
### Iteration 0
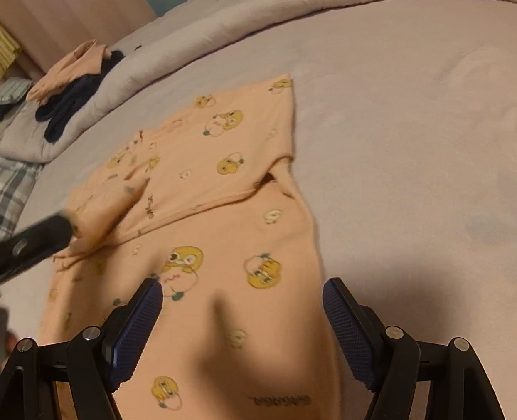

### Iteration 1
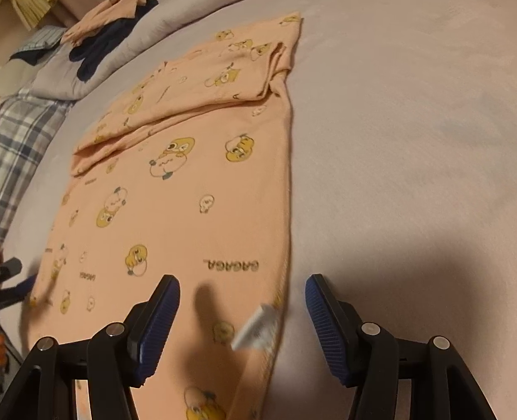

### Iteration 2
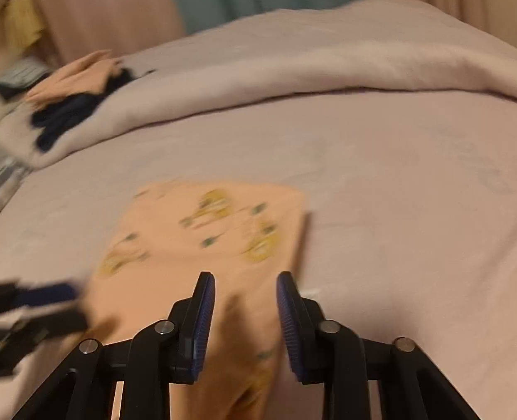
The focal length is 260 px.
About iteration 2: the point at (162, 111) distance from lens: 0.455 m.
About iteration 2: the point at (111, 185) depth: 0.355 m.
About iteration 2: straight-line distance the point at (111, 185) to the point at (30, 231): 0.213 m.
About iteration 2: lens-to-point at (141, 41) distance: 0.937 m.
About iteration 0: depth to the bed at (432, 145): 0.147 m.
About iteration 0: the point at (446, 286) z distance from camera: 0.104 m.
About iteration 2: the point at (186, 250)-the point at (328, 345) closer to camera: The point at (328, 345).
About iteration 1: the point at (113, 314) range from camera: 0.144 m.
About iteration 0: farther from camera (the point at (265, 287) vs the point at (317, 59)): The point at (317, 59).
